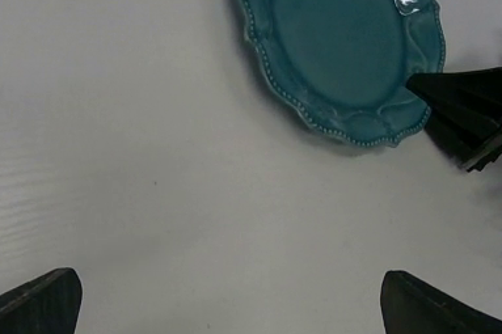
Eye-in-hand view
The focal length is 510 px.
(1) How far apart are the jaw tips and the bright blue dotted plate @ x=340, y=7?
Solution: 0.330 metres
